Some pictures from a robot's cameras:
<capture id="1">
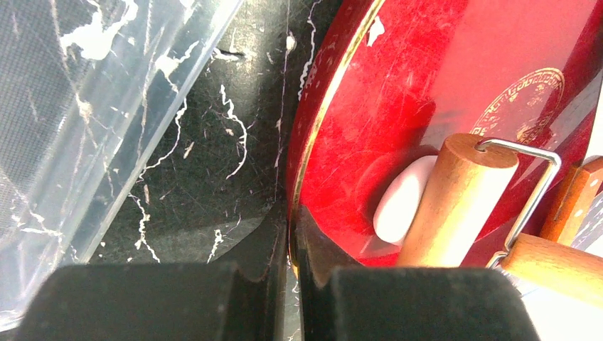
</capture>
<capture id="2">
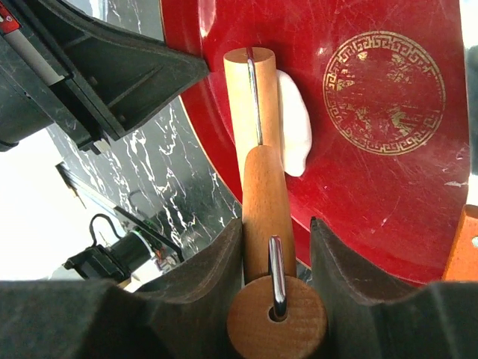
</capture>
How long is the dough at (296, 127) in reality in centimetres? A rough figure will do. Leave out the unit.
7
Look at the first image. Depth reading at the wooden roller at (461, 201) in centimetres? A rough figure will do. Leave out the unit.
14
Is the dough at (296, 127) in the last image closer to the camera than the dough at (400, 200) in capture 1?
no
